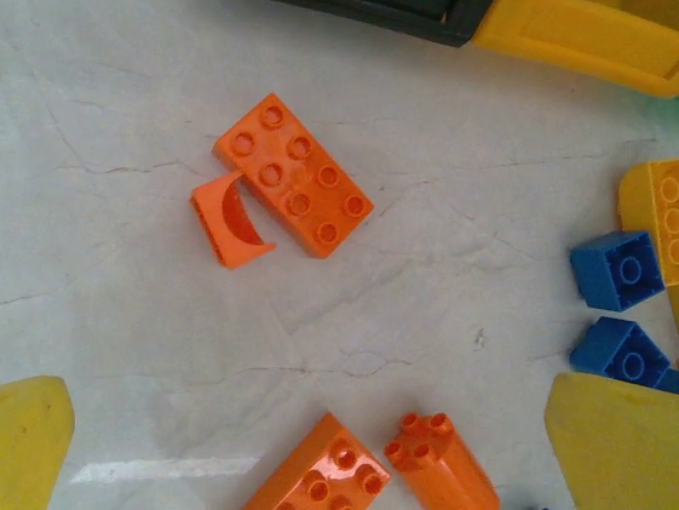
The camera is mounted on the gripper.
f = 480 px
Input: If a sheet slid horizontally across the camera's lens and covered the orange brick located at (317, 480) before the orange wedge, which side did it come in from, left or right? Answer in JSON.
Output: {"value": "left"}
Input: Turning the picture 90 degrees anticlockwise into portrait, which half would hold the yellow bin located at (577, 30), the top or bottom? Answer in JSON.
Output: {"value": "top"}
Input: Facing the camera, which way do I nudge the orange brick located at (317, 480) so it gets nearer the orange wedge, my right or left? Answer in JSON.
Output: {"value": "left"}
